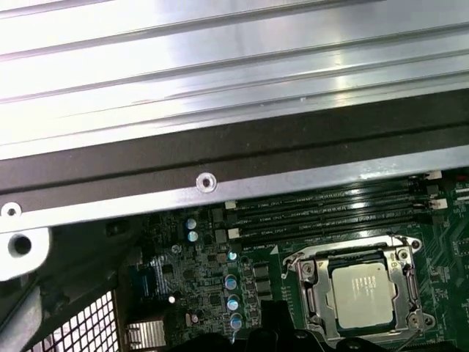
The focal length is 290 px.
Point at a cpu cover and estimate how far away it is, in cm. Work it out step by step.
Pixel: (316, 287)
Edge pixels: (302, 305), (418, 288)
Size in the image = sqrt((418 - 302)^2 + (305 - 288)^2) = 117 px
Physical size ≈ 8.3 cm
Distance = focal length * physical size / size in the image = 290 * 8.3 / 117 = 20.6 cm
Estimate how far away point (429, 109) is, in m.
0.069
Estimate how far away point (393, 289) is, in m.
0.205
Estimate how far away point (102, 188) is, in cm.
7.2
